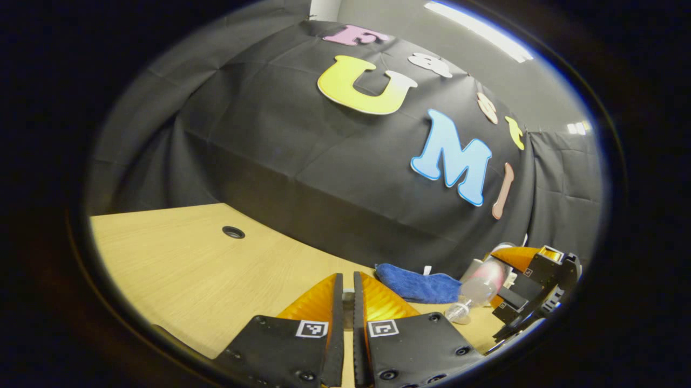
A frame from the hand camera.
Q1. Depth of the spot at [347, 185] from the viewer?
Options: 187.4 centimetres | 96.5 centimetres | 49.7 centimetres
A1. 49.7 centimetres

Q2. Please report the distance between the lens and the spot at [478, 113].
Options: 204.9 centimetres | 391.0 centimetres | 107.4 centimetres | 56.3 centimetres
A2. 56.3 centimetres

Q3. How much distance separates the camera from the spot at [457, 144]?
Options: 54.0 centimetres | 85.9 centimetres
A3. 54.0 centimetres

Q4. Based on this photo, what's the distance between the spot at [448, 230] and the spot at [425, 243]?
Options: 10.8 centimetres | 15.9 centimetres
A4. 10.8 centimetres

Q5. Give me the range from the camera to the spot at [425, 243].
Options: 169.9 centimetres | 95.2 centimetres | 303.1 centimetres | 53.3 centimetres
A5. 53.3 centimetres

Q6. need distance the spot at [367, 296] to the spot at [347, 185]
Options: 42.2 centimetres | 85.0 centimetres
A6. 42.2 centimetres

